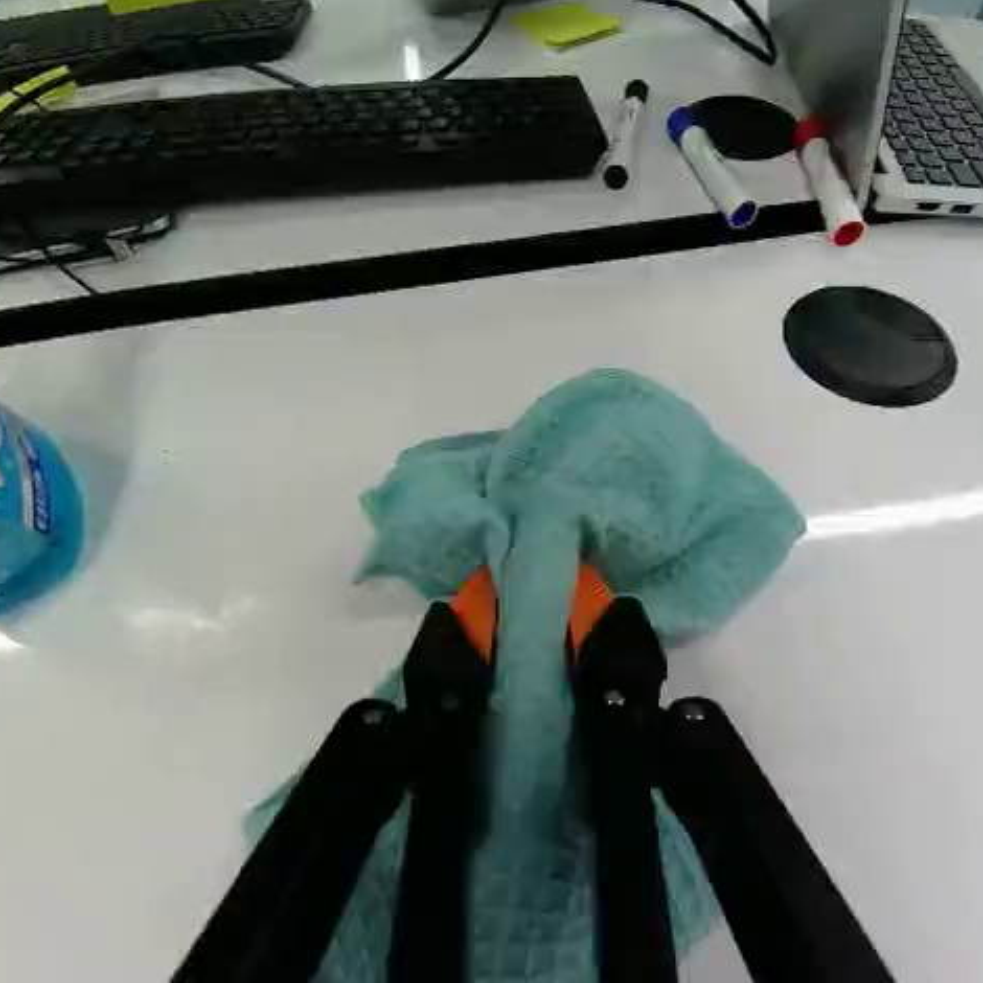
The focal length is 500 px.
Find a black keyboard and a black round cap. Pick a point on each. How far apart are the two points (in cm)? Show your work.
Black keyboard: at (231, 30), depth ≈ 43.3 cm
Black round cap: at (858, 339), depth ≈ 27.3 cm
Gap in the image plane ≈ 55.4 cm
Depth gap = 43.3 - 27.3 = 16.0 cm
Distance = √(gap in the image plane² + depth gap²) = √(55.4² + 16.0²) = 57.7 cm
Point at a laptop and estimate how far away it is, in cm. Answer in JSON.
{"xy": [948, 116], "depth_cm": 35.5}
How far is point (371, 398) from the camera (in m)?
0.27
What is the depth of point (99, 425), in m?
0.26
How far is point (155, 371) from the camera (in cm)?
27.8
